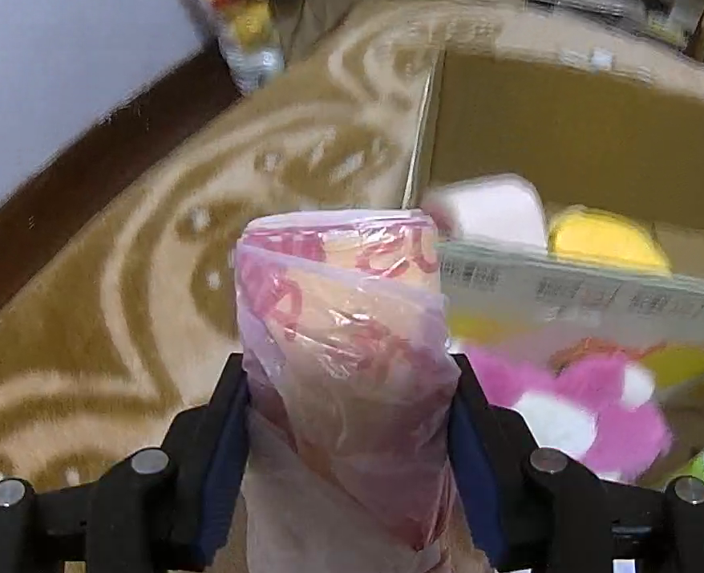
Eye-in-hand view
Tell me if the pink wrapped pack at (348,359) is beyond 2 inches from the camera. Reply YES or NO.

YES.

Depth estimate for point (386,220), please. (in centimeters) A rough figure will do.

11

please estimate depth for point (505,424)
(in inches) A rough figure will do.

4

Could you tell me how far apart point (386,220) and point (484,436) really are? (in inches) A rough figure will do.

2

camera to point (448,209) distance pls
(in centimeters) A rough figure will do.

22

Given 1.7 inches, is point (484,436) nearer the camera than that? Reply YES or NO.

NO.

